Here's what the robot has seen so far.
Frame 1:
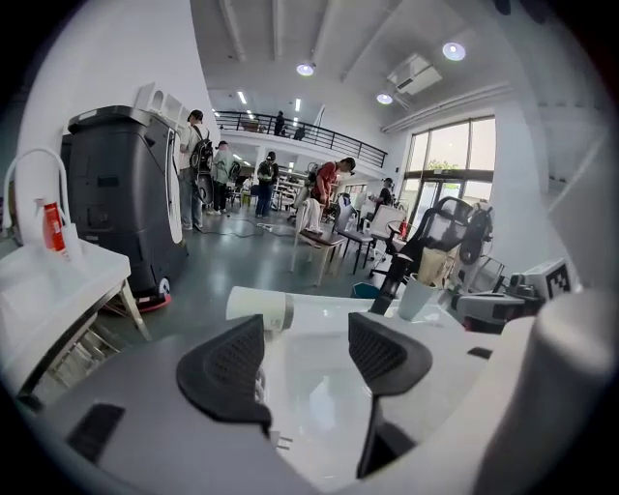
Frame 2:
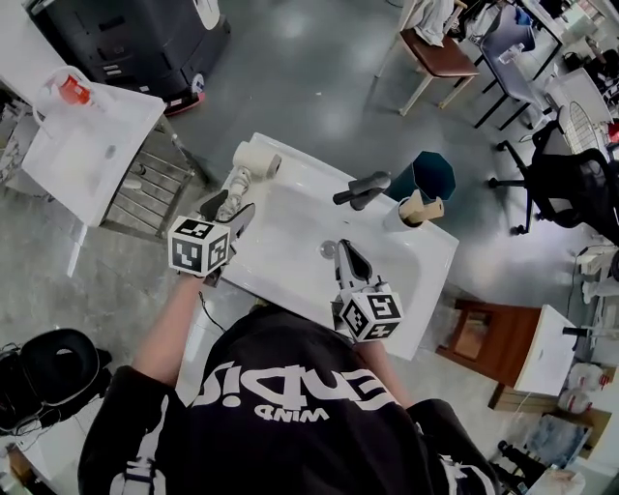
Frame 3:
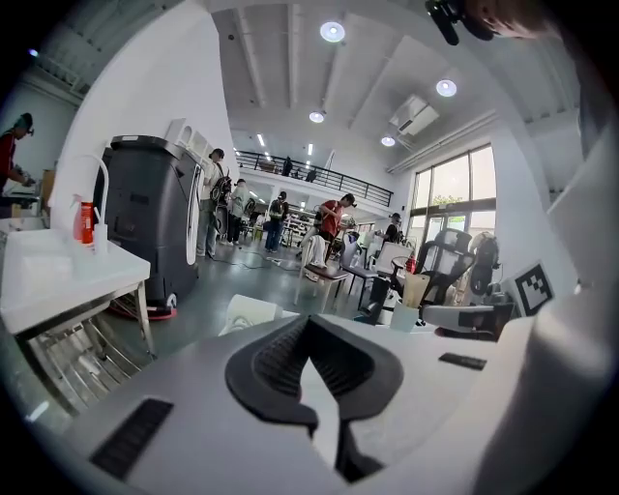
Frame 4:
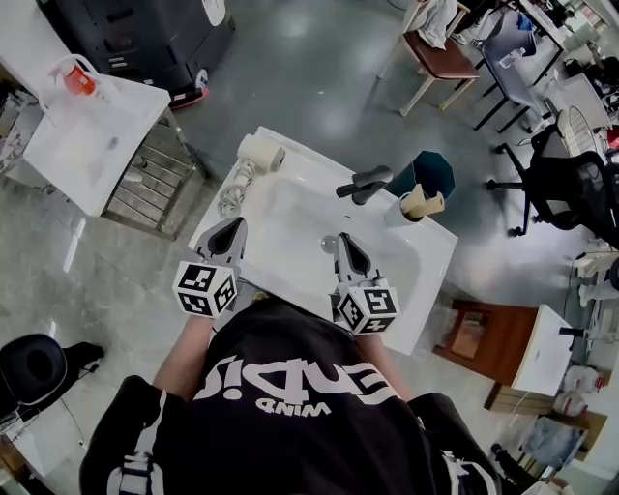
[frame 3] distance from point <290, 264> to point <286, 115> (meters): 6.43
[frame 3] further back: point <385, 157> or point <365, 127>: point <385, 157>
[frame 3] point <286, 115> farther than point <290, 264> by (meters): 2.14
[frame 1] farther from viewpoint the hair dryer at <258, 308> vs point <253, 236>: point <253, 236>
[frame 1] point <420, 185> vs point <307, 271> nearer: point <307, 271>
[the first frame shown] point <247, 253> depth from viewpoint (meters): 1.54
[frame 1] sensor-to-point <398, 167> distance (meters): 5.50
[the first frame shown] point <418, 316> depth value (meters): 0.36
